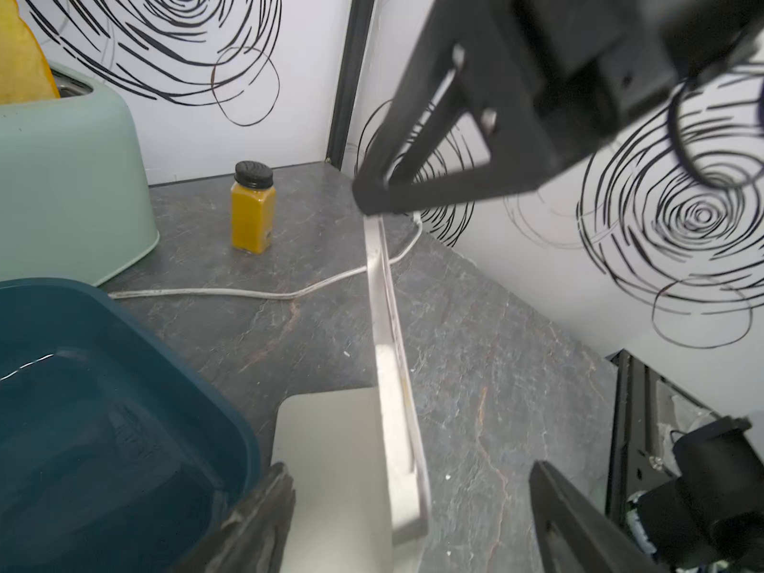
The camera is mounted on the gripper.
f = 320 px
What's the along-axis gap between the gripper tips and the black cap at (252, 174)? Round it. 34 centimetres or so.
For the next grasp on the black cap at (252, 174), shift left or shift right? Hmm, left.
